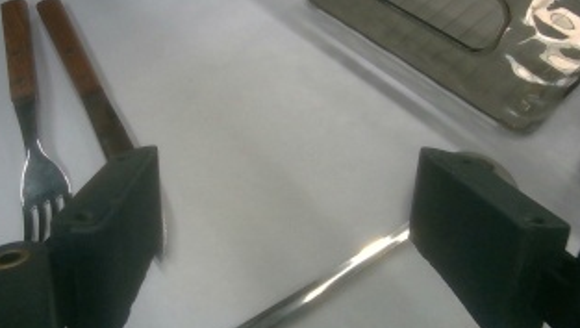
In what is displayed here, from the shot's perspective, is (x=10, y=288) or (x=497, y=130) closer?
(x=10, y=288)

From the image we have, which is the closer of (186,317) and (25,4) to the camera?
(186,317)

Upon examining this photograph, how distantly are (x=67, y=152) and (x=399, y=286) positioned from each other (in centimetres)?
17.3

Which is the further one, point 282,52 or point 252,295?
point 282,52

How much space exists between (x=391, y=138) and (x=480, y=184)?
120 millimetres

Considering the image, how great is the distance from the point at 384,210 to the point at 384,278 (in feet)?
0.099

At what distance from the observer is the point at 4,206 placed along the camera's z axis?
7.34 inches

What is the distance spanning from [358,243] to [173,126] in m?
0.110

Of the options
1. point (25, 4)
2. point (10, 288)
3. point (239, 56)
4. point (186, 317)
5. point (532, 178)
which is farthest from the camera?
point (25, 4)

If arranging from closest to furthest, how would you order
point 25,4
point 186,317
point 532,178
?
point 186,317
point 532,178
point 25,4

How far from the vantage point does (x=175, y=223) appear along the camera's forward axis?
0.182 metres

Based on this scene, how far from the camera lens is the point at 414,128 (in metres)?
0.206

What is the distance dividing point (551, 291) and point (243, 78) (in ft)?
0.591

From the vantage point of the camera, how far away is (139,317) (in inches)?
6.39

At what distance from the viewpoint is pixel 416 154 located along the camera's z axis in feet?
0.651

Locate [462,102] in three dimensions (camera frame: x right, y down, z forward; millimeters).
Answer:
(87, -31, 213)

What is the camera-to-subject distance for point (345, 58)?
22.9cm

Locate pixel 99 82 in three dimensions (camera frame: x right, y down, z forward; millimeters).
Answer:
(-112, -48, 224)

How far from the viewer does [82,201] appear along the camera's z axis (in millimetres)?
71

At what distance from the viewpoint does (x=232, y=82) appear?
0.729ft

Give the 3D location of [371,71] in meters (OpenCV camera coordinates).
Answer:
(0.044, -0.051, 0.224)

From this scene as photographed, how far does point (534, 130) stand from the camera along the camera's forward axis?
0.668ft

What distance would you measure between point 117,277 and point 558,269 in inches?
2.99
